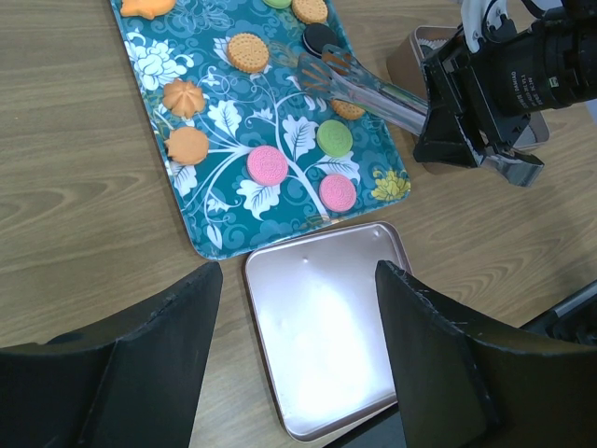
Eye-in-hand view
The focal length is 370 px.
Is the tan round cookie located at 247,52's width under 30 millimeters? Nope.
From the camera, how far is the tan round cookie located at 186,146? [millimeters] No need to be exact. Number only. 351
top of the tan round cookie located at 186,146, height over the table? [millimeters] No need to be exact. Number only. 17
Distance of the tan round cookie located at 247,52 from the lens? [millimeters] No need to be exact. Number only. 407
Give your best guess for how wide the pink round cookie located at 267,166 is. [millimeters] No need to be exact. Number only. 43
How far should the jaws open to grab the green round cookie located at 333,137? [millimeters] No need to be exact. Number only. 45
